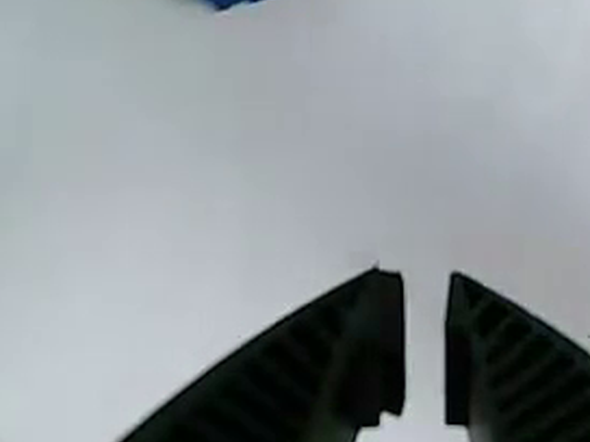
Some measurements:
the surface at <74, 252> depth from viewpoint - 10.1in
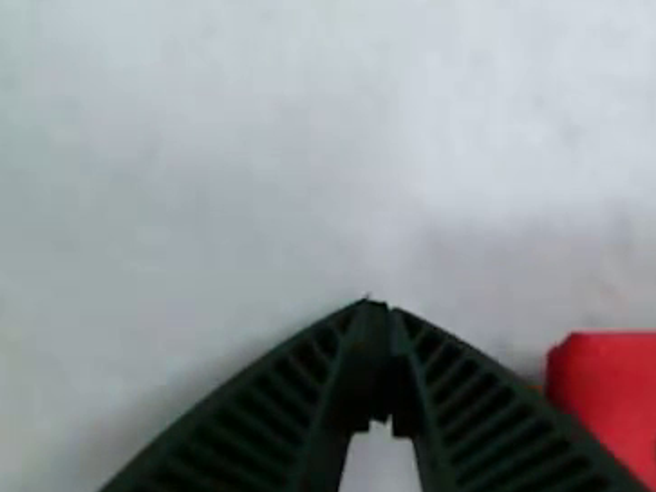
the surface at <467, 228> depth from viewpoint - 5.5in
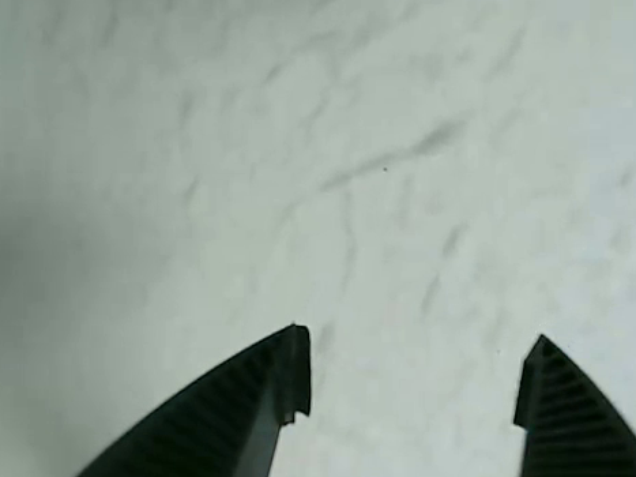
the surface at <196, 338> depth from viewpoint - 9.5in
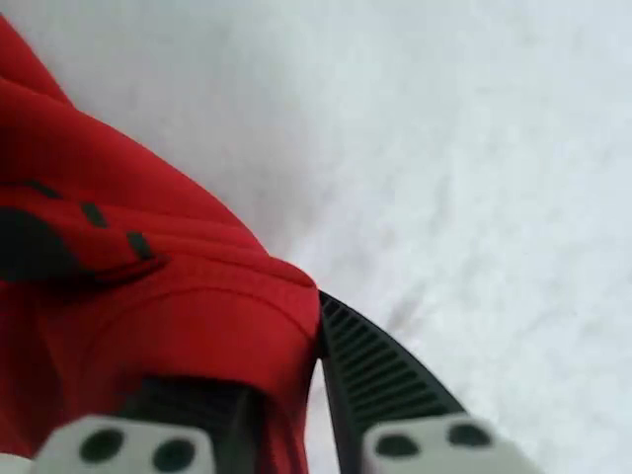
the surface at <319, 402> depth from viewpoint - 6.4in
